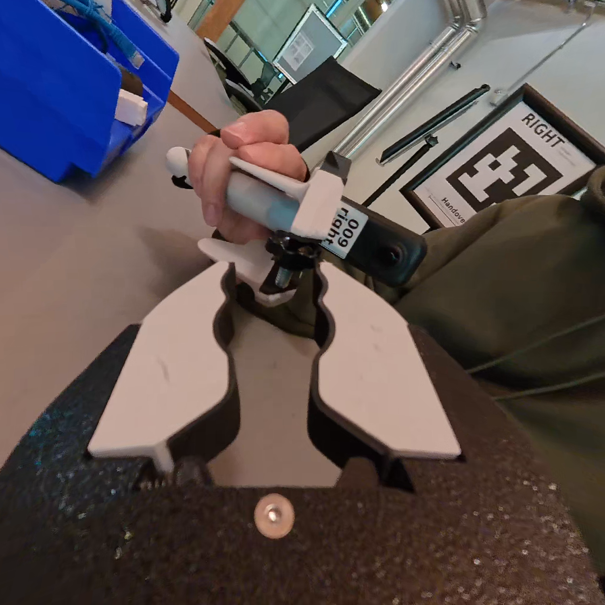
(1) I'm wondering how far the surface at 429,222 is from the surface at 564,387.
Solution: about 56.0cm
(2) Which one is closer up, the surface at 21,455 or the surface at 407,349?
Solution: the surface at 21,455
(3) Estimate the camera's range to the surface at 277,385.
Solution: about 29.0cm
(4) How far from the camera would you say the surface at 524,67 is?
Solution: about 296.6cm
